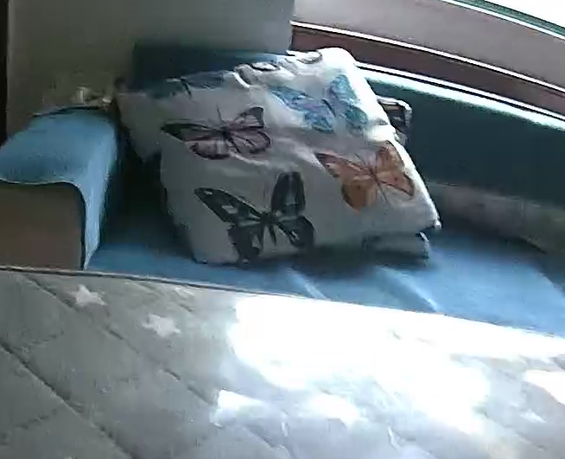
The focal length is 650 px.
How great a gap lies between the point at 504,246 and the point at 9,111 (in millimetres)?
1416

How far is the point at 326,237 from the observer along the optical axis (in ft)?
4.415

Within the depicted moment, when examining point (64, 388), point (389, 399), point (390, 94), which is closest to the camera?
point (64, 388)

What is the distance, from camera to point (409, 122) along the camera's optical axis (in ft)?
5.493

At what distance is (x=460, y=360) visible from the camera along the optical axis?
0.363 meters

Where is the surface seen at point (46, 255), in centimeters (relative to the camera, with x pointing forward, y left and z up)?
(99.3, 37.8, -3.4)

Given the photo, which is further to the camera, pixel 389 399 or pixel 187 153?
pixel 187 153

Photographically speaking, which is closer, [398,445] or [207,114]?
[398,445]

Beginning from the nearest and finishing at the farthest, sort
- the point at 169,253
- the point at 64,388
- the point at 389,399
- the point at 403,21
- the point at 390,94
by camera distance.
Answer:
the point at 64,388 → the point at 389,399 → the point at 169,253 → the point at 390,94 → the point at 403,21

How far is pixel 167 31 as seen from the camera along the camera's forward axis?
170.6 cm

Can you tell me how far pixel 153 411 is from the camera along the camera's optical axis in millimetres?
269

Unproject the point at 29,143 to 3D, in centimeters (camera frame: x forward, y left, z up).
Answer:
(112.0, 45.1, 17.4)

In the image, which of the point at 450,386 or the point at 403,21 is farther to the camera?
the point at 403,21

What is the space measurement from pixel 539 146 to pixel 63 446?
5.808ft

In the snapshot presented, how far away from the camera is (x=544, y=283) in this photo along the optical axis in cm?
153.6

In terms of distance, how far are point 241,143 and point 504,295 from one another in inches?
26.05

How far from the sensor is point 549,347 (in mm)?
408

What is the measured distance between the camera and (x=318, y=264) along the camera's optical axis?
4.305 feet

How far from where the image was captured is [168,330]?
13.20 inches

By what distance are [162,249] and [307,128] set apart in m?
0.427

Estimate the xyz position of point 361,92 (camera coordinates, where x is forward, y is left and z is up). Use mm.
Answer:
(1520, -194, 330)

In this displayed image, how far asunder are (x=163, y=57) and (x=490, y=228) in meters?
0.999

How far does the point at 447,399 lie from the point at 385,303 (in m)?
0.892
